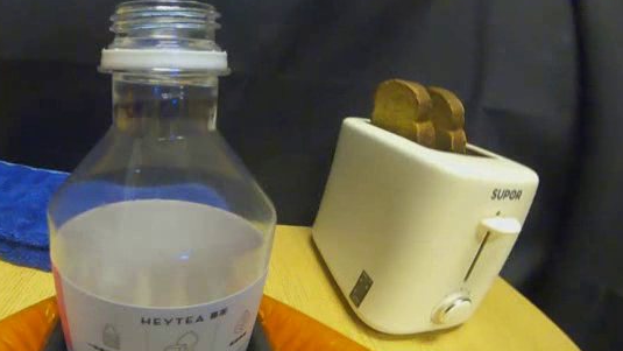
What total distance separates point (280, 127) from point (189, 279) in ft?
1.167

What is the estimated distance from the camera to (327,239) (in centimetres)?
38.0

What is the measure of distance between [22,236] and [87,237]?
0.242 meters

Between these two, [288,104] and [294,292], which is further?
[288,104]

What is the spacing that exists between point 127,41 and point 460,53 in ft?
1.702

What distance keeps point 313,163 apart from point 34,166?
33.3 cm

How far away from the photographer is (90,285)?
0.069 metres

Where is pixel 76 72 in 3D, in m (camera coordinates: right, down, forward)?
(-0.235, -0.120, 0.310)

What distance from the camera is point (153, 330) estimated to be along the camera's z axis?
0.239 feet

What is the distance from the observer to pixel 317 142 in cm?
44.2

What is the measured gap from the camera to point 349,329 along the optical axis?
0.943ft

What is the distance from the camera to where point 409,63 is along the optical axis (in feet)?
1.505

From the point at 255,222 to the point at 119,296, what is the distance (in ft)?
0.122

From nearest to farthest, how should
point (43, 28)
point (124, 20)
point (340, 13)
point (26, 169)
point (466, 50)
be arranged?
point (124, 20), point (43, 28), point (26, 169), point (340, 13), point (466, 50)

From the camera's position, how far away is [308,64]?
0.405 metres

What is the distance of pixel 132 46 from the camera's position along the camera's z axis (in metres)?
0.071

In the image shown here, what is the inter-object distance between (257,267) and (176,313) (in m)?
0.024

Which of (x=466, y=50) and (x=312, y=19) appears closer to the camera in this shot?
(x=312, y=19)

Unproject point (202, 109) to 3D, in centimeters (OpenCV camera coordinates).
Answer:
(-2.5, -1.8, 8.3)

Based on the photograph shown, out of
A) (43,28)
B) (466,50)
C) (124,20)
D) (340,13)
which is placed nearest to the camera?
(124,20)

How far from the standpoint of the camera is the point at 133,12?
2.76 inches

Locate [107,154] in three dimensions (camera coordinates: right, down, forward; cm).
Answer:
(-4.8, -0.5, 7.8)
